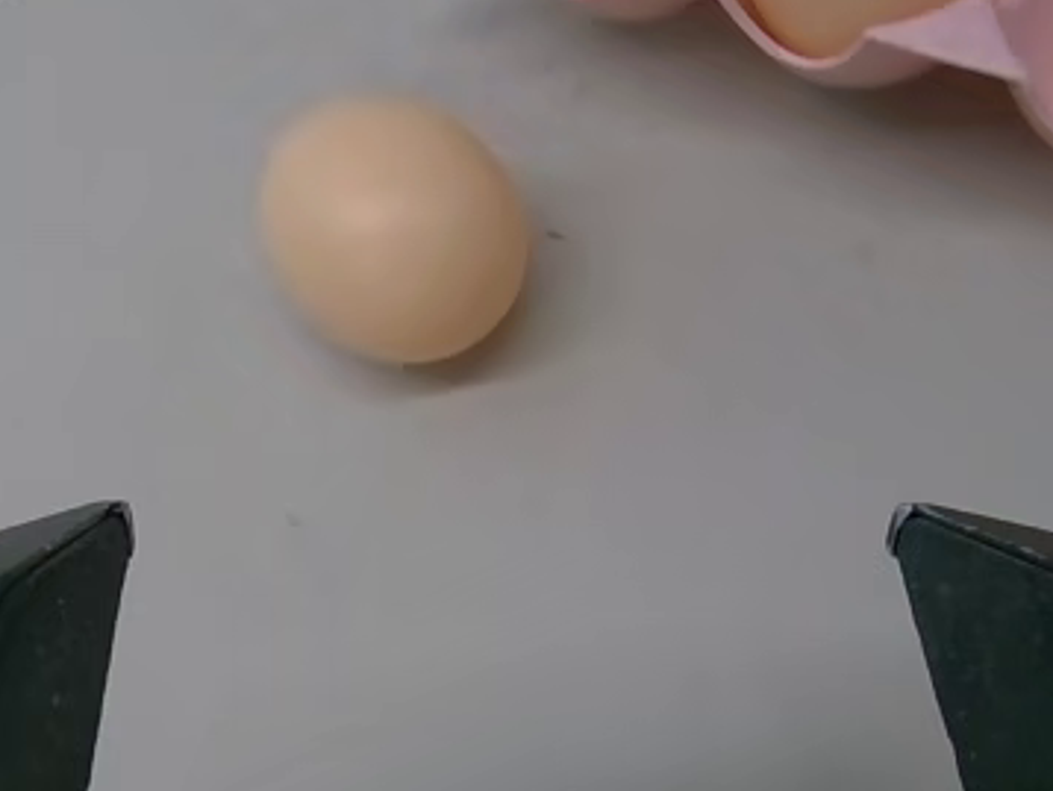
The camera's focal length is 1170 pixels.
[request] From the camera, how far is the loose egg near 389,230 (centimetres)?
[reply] 16.7 centimetres.
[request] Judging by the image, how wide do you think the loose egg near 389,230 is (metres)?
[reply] 0.045 metres.
